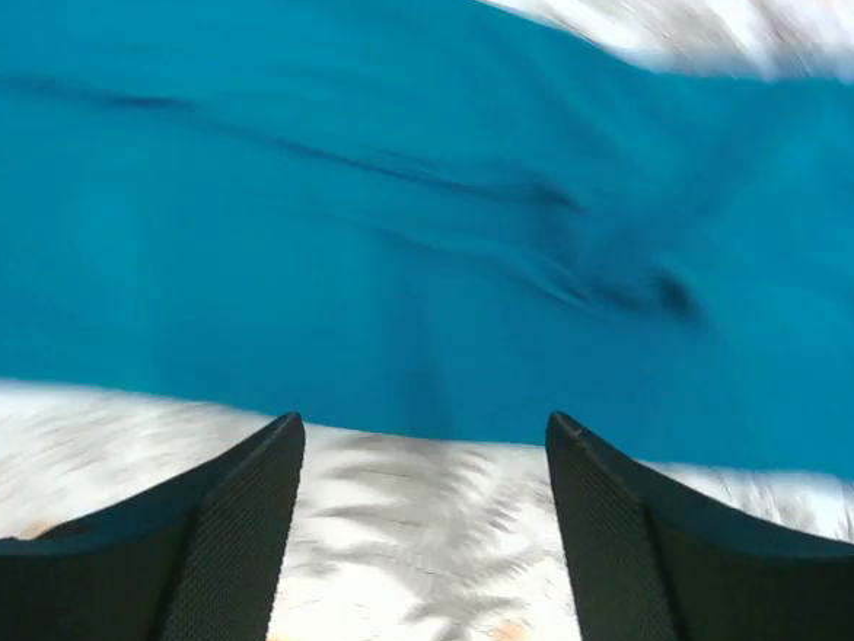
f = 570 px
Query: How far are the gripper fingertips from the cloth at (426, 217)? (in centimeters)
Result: 15.8
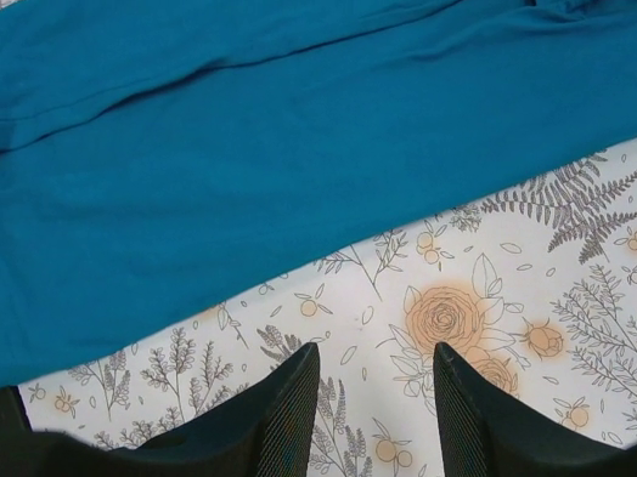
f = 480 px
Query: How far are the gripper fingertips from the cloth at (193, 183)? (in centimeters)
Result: 18.9
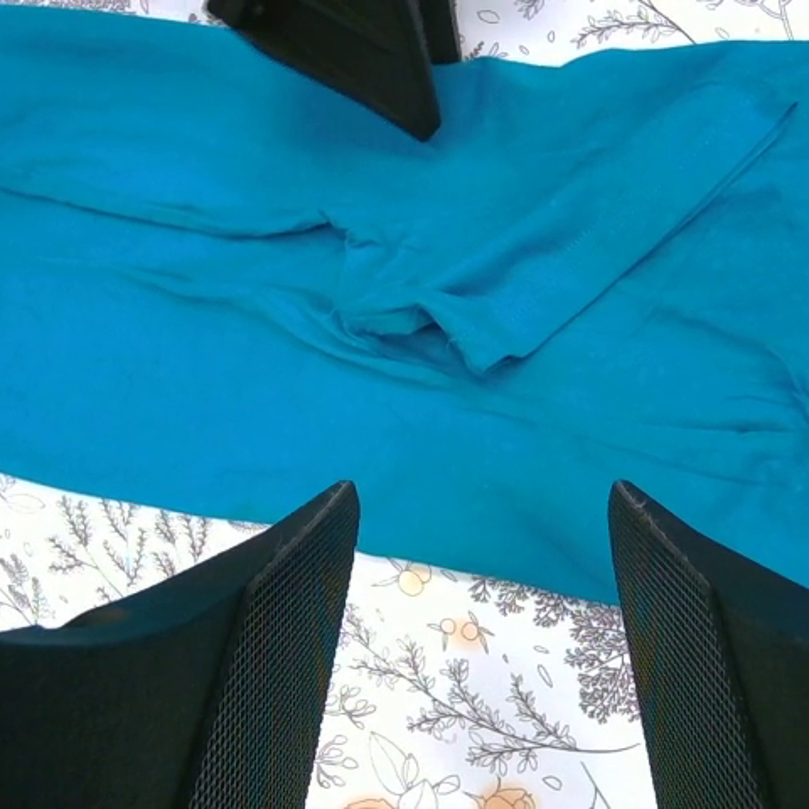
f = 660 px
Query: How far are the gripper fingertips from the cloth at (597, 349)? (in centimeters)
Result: 12.3
